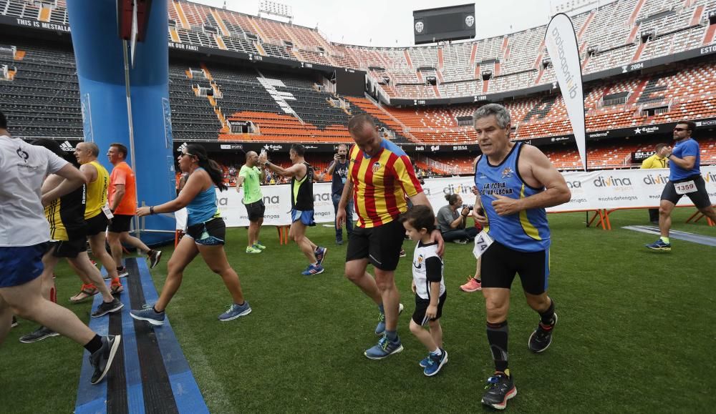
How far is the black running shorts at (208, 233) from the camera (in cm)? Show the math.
Edges: (185, 232), (225, 231)
Actual size ~ 35.9 cm
Apparent size = sqrt((225 - 185)**2 + (232 - 231)**2) = 40 px
Focal length ~ 370 px
Depth = focal length * actual size / apparent size = 370 * 35.9 / 40 = 332.1 cm
